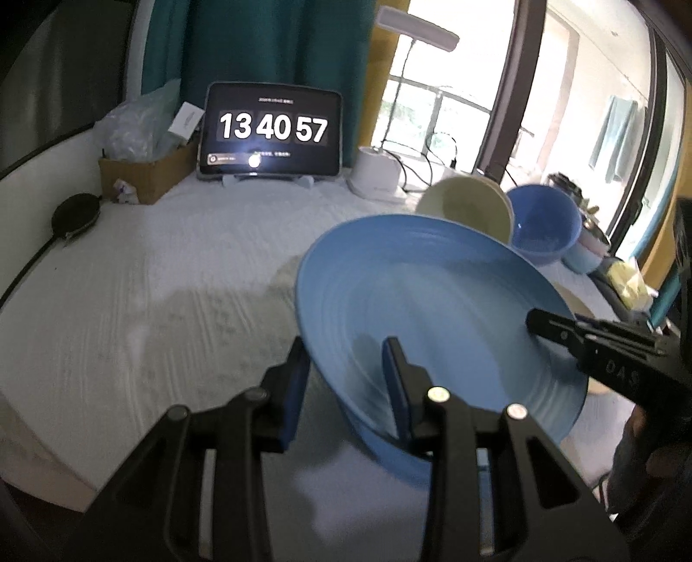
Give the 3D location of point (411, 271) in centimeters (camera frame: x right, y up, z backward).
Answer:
(5.1, 0.6, -19.5)

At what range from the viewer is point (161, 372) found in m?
0.14

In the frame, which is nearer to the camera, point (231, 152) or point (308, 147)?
point (231, 152)

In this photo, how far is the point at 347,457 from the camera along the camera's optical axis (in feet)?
0.42

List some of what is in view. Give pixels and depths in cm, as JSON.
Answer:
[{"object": "white cloth", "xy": [143, 294], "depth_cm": 18.2}]

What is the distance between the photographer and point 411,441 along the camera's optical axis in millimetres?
65

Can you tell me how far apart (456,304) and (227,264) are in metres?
0.20

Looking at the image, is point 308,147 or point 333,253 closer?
point 333,253

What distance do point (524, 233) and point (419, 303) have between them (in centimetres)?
37.4

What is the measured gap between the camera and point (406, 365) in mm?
96

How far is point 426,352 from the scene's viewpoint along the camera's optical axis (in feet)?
0.49

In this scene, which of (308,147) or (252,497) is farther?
(308,147)

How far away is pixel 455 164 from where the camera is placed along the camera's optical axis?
44.1 cm

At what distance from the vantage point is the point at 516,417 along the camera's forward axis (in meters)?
0.06

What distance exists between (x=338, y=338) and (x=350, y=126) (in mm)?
440

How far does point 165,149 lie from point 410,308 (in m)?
0.36

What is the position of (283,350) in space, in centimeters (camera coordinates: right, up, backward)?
(-4.3, -5.0, -18.0)

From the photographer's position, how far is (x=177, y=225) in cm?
26.5
